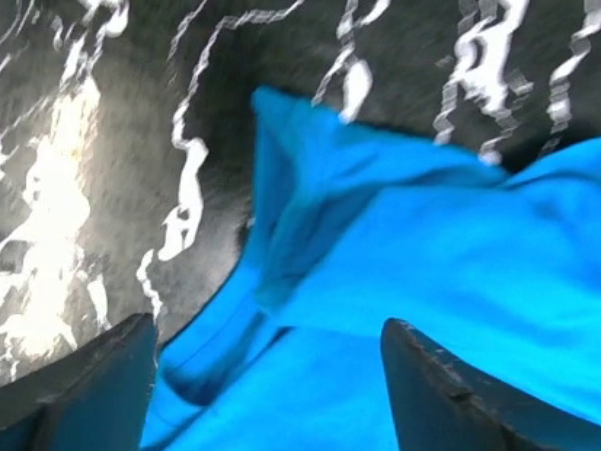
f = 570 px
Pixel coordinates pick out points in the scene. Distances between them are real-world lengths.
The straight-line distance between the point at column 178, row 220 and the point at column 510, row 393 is 17.3 cm.
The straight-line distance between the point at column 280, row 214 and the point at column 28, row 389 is 15.8 cm.
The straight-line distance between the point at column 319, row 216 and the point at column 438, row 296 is 6.1 cm.
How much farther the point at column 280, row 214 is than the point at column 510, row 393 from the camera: 14.4 cm.
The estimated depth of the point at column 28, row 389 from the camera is 8.9 cm.
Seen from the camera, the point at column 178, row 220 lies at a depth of 24.1 cm.
